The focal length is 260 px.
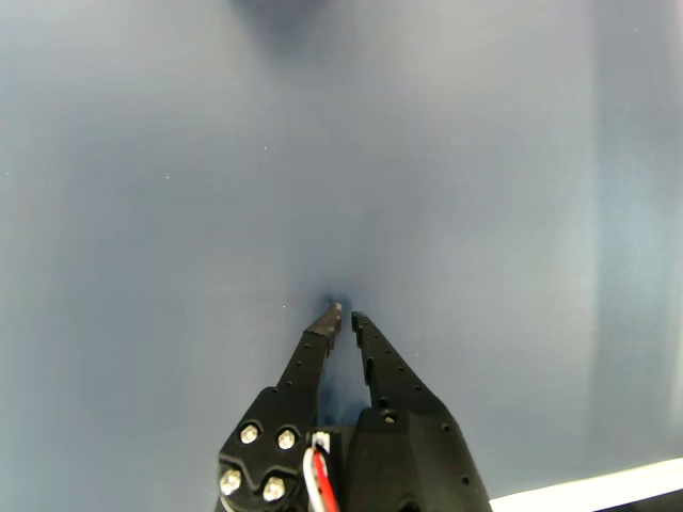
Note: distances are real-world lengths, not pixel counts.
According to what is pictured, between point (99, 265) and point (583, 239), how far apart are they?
0.29m

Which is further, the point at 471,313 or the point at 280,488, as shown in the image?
the point at 471,313

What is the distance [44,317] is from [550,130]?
32.1 centimetres

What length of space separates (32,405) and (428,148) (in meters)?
0.28

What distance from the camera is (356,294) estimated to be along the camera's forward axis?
0.514 ft

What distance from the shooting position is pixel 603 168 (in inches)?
6.20

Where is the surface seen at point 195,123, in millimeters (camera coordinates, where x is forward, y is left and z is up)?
(152, 80, 77)

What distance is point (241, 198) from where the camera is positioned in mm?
154

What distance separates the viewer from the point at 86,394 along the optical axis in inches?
6.09

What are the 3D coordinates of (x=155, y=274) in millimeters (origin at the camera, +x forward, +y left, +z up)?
(154, 105, -11)

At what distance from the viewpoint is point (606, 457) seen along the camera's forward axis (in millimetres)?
163

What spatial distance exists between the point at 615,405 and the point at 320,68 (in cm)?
27.6

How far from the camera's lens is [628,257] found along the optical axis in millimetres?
159

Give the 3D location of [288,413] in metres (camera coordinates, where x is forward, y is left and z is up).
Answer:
(0.082, 0.014, -0.049)

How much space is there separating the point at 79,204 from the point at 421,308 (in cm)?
21.0

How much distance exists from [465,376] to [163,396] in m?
0.18

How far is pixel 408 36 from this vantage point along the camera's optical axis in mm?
153

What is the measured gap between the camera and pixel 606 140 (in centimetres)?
15.7

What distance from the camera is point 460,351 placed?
0.521 feet

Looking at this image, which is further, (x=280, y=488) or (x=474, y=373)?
(x=474, y=373)
